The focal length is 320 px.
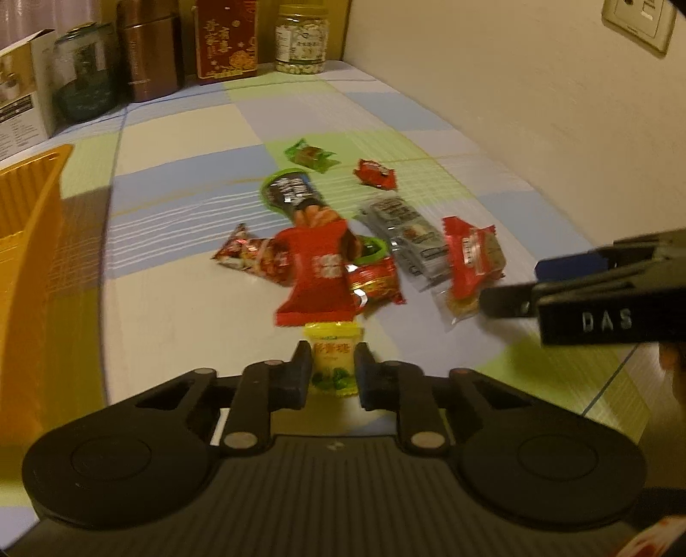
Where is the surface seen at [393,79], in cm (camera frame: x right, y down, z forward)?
(11.0, -35.8, 51.5)

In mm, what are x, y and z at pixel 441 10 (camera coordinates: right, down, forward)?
(166, -404, 352)

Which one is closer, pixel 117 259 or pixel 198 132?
pixel 117 259

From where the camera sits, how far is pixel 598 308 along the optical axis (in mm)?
84

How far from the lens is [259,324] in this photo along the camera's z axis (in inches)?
7.28

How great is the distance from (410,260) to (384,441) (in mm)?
165

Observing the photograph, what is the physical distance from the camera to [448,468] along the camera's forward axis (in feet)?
0.165

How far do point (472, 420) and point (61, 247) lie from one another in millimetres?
309

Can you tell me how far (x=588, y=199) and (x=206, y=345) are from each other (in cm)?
40.6

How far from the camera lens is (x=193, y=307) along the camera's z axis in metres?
0.187

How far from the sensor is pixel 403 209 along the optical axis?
238mm

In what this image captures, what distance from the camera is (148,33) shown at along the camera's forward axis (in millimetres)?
328

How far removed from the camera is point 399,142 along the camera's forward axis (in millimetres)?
363

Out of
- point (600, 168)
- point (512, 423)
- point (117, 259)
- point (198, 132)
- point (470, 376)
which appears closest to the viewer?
point (512, 423)

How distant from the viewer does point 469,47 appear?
34.6 centimetres

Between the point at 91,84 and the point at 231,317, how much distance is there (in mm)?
477

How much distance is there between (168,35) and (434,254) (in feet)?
1.690

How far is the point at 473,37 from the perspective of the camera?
33.2cm

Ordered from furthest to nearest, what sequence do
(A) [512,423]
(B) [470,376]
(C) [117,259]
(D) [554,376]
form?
(C) [117,259], (D) [554,376], (B) [470,376], (A) [512,423]

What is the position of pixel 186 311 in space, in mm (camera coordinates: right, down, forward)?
(-93, 26, 184)

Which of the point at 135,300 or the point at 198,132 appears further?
the point at 198,132

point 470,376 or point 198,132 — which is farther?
point 198,132

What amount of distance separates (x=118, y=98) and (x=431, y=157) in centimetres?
50.9
